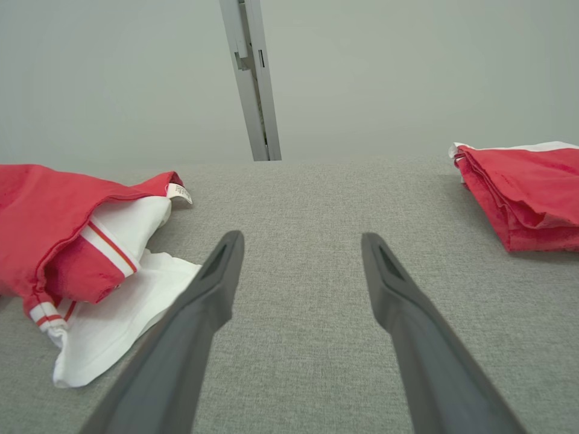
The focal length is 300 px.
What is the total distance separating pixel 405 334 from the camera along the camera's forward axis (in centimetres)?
7.2

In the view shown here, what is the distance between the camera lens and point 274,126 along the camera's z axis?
0.737m

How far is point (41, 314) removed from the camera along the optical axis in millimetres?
193

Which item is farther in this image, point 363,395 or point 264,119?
point 264,119

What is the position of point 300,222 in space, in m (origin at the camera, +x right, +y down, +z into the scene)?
(0.011, 0.005, 0.300)

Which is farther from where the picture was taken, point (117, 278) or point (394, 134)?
point (394, 134)

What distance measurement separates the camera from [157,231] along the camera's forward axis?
0.317 m

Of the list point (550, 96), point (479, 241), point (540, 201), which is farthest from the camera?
point (550, 96)

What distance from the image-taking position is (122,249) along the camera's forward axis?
0.764 feet

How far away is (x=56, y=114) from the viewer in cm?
79.2

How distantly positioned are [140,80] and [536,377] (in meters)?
0.856

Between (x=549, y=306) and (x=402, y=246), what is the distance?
0.106m

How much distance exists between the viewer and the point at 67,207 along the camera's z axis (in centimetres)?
24.3

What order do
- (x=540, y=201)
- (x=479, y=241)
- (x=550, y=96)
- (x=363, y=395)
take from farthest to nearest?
1. (x=550, y=96)
2. (x=479, y=241)
3. (x=540, y=201)
4. (x=363, y=395)

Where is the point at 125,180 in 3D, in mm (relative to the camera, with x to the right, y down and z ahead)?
(-249, -55, 448)

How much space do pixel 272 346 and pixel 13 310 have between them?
0.782 ft

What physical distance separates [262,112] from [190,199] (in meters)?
0.451

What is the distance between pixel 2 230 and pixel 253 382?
23.1cm

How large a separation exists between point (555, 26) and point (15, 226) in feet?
2.906

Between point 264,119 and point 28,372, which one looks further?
point 264,119

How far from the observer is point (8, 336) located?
0.760ft

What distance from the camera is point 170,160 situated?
0.821 metres

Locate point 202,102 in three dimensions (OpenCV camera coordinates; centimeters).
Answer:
(-21.1, -28.0, 72.1)
